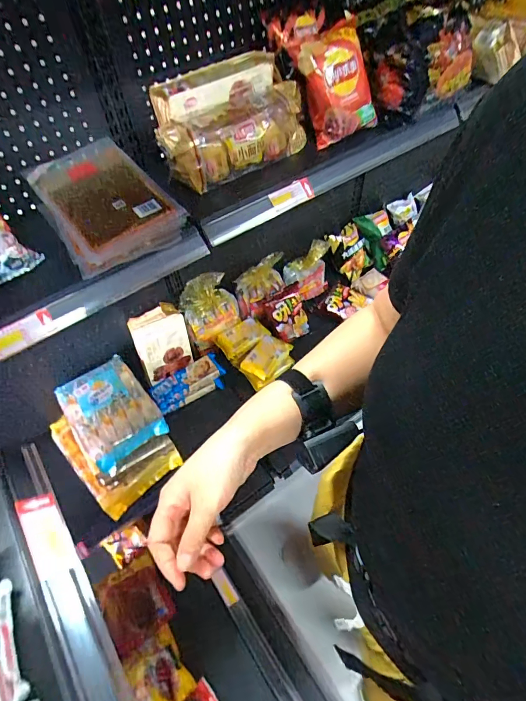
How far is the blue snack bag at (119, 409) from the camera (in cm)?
97.8
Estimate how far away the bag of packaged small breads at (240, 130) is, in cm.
74.1
